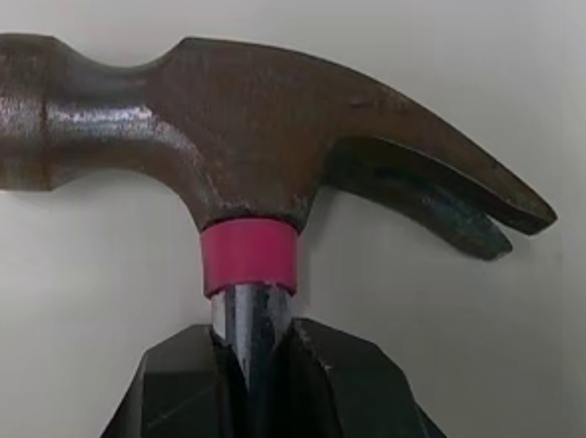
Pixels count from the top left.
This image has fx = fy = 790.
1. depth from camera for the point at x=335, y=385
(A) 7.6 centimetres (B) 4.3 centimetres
(A)
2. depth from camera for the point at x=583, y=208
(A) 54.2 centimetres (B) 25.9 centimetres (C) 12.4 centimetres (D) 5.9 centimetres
(C)
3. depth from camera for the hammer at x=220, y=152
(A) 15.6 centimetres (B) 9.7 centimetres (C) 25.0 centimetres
(B)
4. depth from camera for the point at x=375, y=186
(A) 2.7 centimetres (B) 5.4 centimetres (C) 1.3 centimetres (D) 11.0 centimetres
(D)
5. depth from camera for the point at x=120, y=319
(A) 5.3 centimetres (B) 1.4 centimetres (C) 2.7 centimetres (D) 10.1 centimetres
(D)
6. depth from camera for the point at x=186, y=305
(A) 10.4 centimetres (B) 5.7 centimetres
(A)
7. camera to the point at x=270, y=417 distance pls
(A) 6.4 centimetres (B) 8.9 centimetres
(B)
